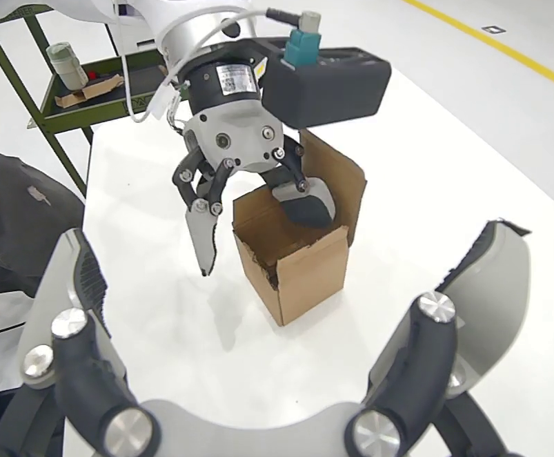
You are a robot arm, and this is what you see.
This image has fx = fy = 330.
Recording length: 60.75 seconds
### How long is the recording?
60.75 seconds

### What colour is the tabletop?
The tabletop is white.

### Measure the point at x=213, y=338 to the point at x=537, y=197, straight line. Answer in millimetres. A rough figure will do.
approx. 435 millimeters

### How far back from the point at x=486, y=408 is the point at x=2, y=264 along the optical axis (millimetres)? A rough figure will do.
approx. 293 millimeters

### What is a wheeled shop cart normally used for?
Carrying tools and supplies

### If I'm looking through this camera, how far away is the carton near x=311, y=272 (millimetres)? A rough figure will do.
approx. 302 millimeters

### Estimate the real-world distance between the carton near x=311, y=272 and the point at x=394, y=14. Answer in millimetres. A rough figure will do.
approx. 2218 millimeters

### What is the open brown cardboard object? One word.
Box

